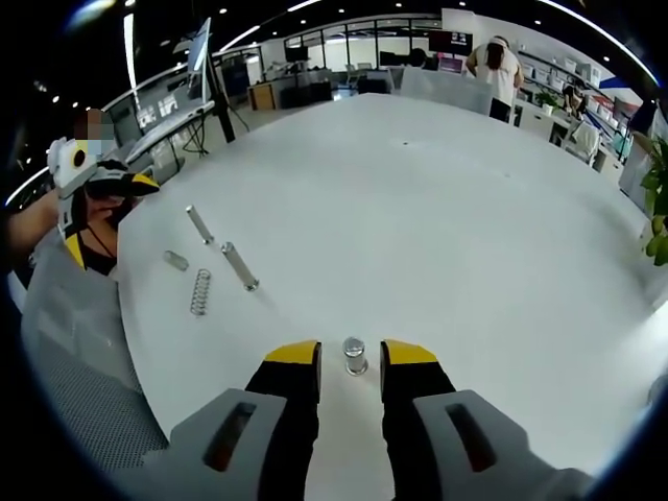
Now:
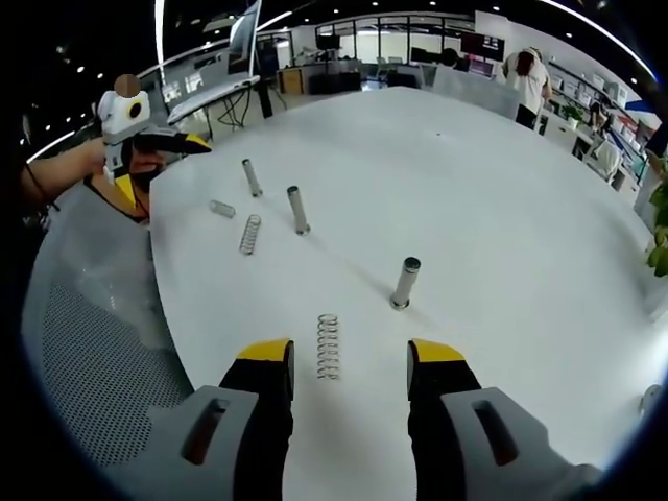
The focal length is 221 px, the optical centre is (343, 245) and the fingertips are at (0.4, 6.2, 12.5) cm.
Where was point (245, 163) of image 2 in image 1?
[190, 212]
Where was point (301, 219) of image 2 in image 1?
[246, 275]
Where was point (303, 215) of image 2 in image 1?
[247, 271]
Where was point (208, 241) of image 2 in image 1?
[164, 299]
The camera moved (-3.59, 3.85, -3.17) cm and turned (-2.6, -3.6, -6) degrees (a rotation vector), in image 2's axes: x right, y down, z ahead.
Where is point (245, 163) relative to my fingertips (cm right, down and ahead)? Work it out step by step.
Same point in image 1: (190, 212)
Lens distortion: too large to triangulate
Depth by eye ≈ 26.1 cm
Right of the camera ≈ -13.1 cm
Down from the camera ≈ -11.0 cm
Offset = (right, down, depth) - fingertips = (-13.1, -11.0, 26.1) - (0.4, 6.2, 12.5) = (-13.5, -17.2, 13.6) cm
If I closed now, would that point be between the fingertips? no
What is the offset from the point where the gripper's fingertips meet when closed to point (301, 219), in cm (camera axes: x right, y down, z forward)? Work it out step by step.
Same point in image 1: (246, 275)
Lens distortion: too large to triangulate
Depth by eye ≈ 22.8 cm
Right of the camera = (x - centre x) · depth / focal length = (301 - 343) · 22.8 / 221 = -4.3 cm
Down from the camera = (y - centre y) · depth / focal length = (219 - 245) · 22.8 / 221 = -2.7 cm
Offset = (right, down, depth) - fingertips = (-4.3, -2.7, 22.8) - (0.4, 6.2, 12.5) = (-4.7, -8.9, 10.3) cm
If I closed now, would that point be between the fingertips? no
